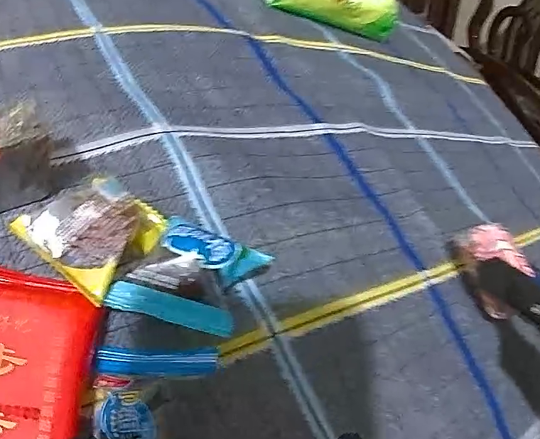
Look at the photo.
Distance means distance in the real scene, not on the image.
* **point (146, 74) distance from point (229, 415):** 7 inches.
* **point (460, 126) camera distance:** 15 inches.
* **depth at point (66, 421):** 4 inches.
* **farther-by point (146, 74) vs point (134, 405):** 5 inches.
* **point (229, 415) z-depth:** 5 inches.
* **point (88, 420) distance from lens:** 5 inches.
